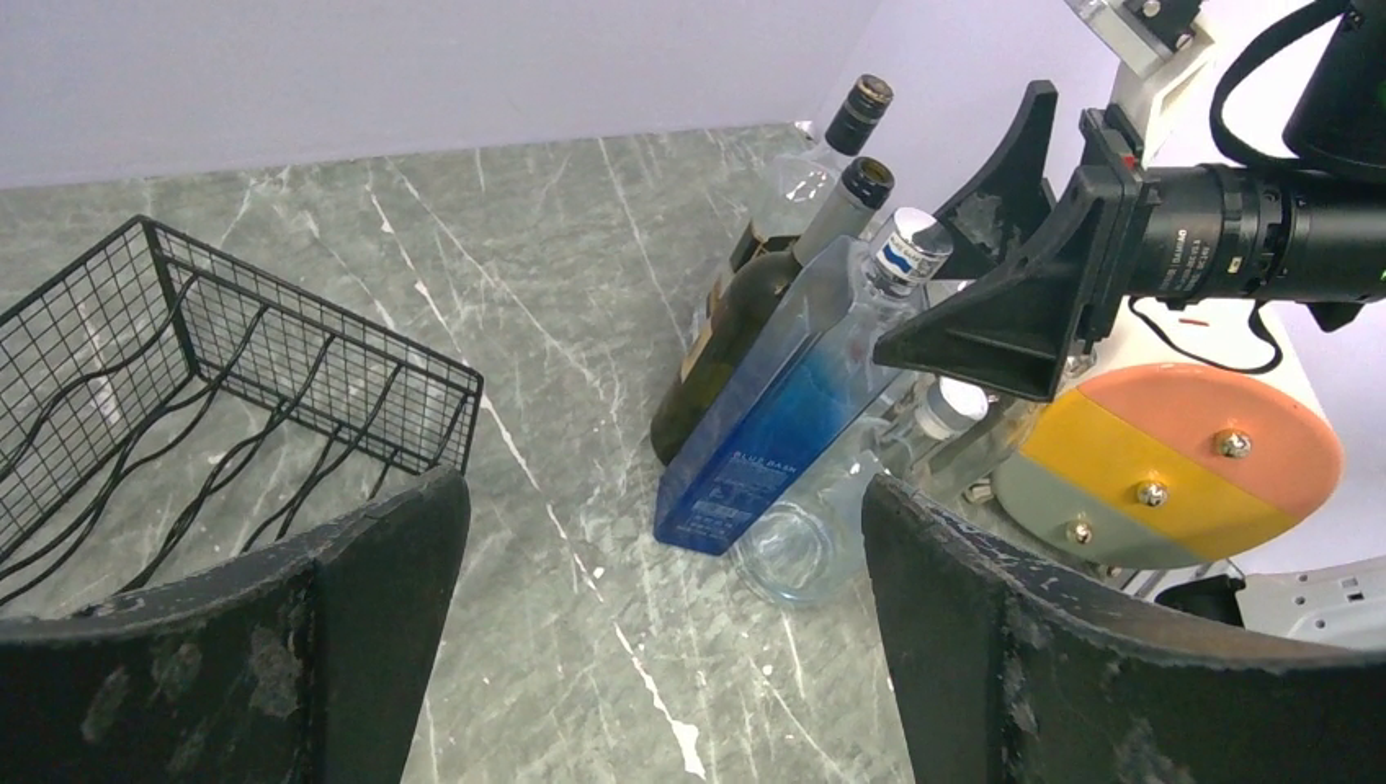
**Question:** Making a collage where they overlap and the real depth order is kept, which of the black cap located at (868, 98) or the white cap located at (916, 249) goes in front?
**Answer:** the white cap

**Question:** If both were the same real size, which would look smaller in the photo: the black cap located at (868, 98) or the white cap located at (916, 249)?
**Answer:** the black cap

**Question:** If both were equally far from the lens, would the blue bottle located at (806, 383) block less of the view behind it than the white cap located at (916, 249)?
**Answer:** no

